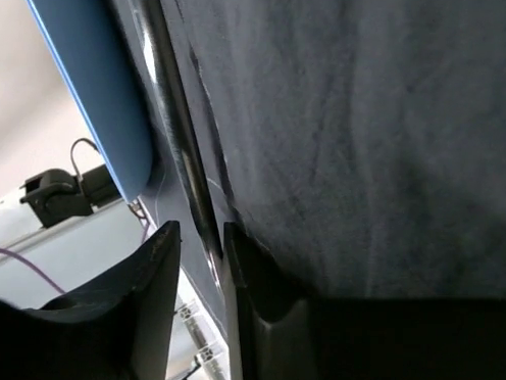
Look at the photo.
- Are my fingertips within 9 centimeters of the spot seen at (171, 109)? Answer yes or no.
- yes
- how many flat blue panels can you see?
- There is one blue panel.
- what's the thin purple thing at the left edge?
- A cable or cord
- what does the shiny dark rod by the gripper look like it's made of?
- Metal or glossy plastic
